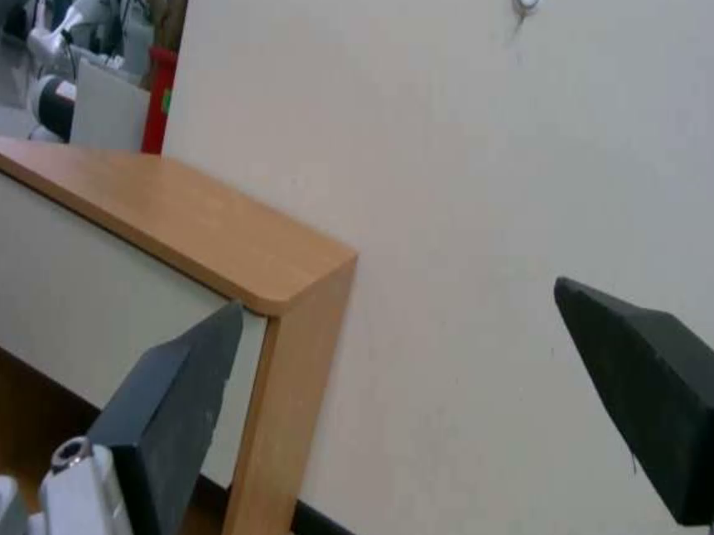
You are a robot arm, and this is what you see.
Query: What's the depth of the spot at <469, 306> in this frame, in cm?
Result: about 64.0cm
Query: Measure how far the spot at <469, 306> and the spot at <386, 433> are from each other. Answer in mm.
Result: about 223mm
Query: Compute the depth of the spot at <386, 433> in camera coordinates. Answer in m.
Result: about 0.703m
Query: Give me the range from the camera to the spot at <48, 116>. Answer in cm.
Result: about 125.2cm
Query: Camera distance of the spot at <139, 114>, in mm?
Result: about 990mm
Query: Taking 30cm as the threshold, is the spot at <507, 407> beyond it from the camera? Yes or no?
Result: yes
